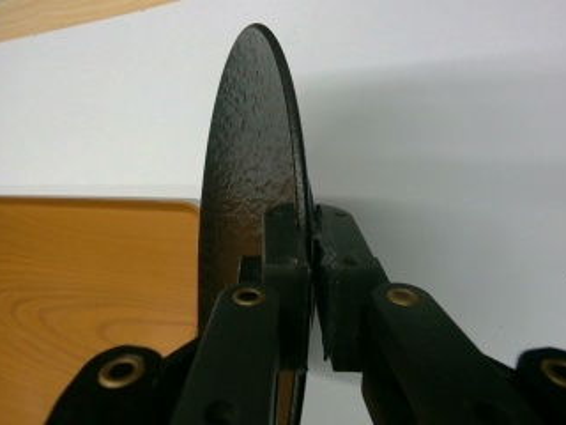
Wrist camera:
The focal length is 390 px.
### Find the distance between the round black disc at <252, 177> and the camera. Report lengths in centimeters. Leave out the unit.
16.7

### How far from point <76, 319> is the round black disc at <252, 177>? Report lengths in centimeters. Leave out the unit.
30.1

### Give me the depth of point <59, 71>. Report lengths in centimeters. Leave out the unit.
47.3

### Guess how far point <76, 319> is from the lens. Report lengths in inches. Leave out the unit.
14.5

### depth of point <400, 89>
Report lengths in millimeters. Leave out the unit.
292

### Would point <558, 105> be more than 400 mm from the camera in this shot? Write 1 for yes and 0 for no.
0

